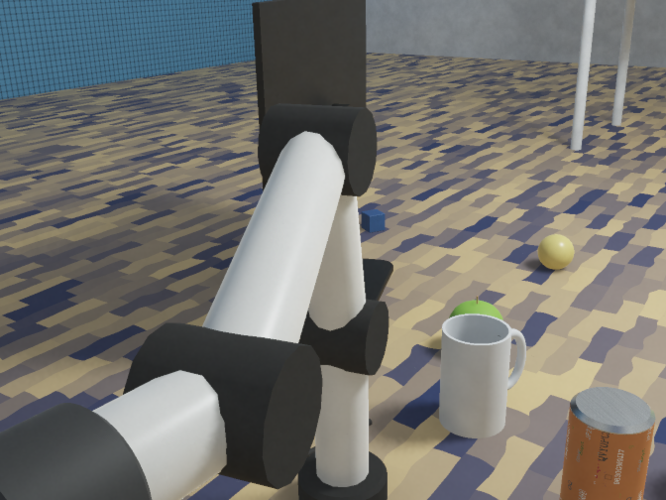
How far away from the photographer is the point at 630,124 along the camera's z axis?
7.362ft

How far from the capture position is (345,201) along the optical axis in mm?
528

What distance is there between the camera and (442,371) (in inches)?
30.07

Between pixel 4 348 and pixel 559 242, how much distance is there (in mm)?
829

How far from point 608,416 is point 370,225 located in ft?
2.663

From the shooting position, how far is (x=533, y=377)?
0.870 metres

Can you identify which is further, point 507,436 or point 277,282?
point 507,436

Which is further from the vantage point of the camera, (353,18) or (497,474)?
(353,18)

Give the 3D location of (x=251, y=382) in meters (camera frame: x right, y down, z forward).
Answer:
(-0.033, 0.054, 0.296)

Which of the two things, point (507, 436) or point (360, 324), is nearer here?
point (360, 324)

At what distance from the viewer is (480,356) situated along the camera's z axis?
0.725m

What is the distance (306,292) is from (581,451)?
0.331 metres

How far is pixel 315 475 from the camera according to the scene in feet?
2.149

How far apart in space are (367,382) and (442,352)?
0.529 ft

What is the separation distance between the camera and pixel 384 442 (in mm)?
756

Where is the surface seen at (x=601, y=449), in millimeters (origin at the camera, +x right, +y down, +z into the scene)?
(213, 159, 576)

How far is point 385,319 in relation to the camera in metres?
0.614
